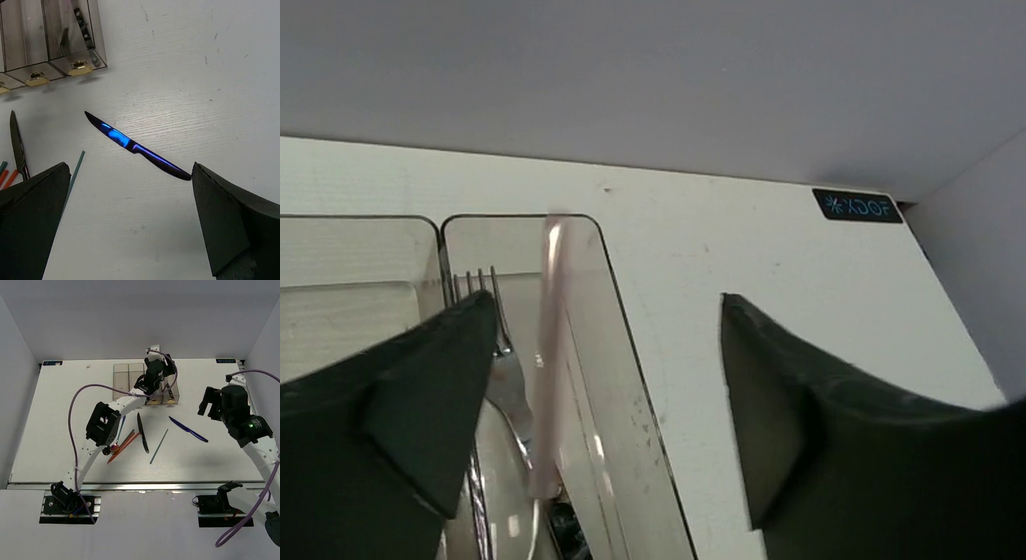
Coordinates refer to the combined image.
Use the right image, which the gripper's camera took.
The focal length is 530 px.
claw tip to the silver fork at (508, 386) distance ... 13.4 cm
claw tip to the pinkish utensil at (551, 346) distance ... 14.0 cm
